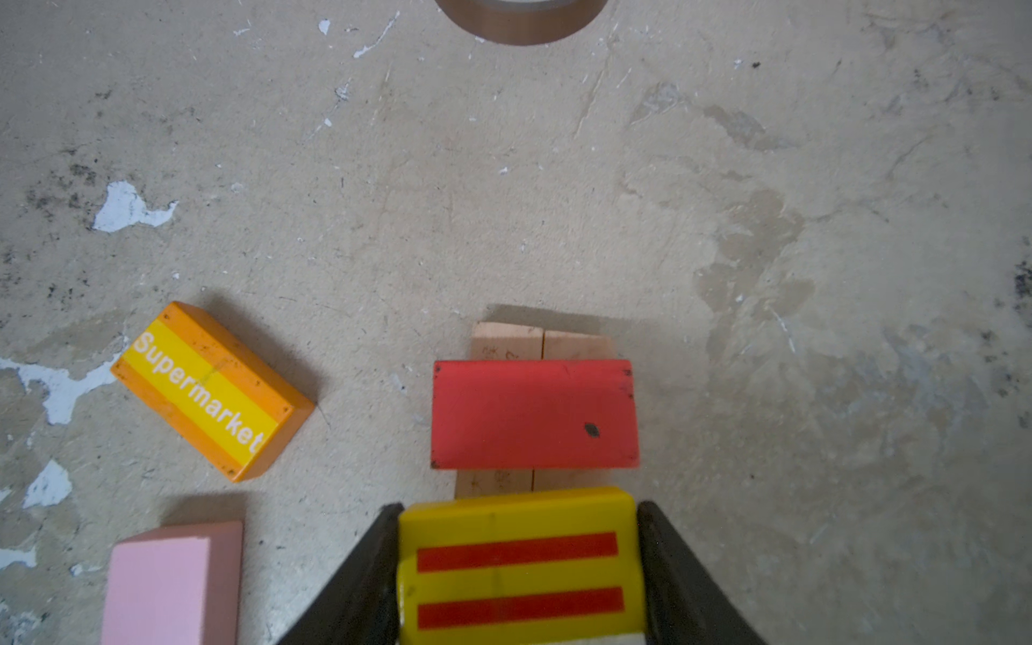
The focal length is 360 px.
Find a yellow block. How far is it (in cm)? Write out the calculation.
Pixel: (514, 567)
Opposite edges: (397, 578), (639, 560)
Size in the image = √((639 - 397)² + (578 - 560)²) = 243 px
True size ≈ 5.4 cm
Depth = focal length · true size / size in the image = 360 · 5.4 / 243 = 8.0 cm
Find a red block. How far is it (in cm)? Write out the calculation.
Pixel: (517, 413)
Opposite edges: (433, 415), (635, 414)
Size in the image = √((635 - 433)² + (415 - 414)²) = 202 px
True size ≈ 5.9 cm
Depth = focal length · true size / size in the image = 360 · 5.9 / 202 = 10.5 cm
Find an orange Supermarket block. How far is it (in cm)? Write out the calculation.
Pixel: (188, 368)
Opposite edges: (143, 332), (281, 450)
Size in the image = √((281 - 143)² + (450 - 332)²) = 182 px
True size ≈ 5.9 cm
Depth = focal length · true size / size in the image = 360 · 5.9 / 182 = 11.7 cm
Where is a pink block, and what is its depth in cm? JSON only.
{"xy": [173, 572], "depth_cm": 10.8}
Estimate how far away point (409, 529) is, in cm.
8.5
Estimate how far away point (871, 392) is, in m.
0.140
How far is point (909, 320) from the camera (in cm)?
14.6
